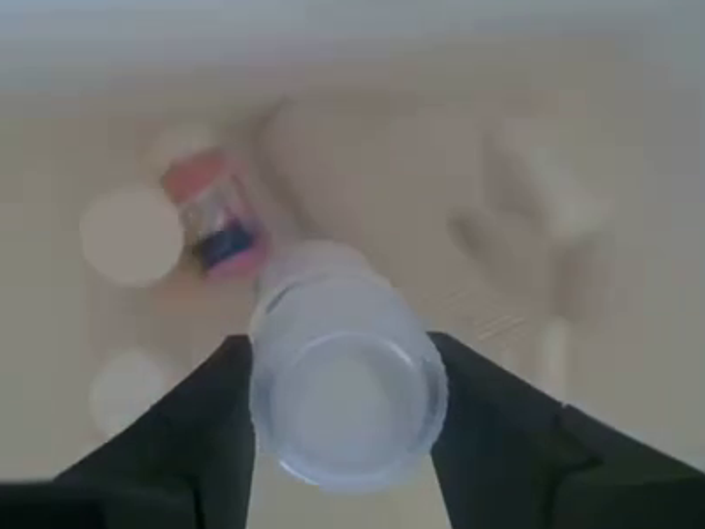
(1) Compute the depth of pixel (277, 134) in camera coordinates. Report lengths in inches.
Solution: Pixel (277, 134) sits 13.1in from the camera.
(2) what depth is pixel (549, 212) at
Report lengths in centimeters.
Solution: Looking through the camera, pixel (549, 212) is about 35.4cm away.
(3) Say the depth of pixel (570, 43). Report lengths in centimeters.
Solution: Measured from the camera, pixel (570, 43) is 37.2cm away.
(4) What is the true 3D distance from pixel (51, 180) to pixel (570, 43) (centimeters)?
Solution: Pixel (51, 180) and pixel (570, 43) sit about 32.6cm from each other.
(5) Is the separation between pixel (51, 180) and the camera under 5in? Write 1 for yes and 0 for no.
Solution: 0
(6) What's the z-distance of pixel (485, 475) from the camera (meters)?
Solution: From the viewpoint of this photo, pixel (485, 475) is 0.075m away.
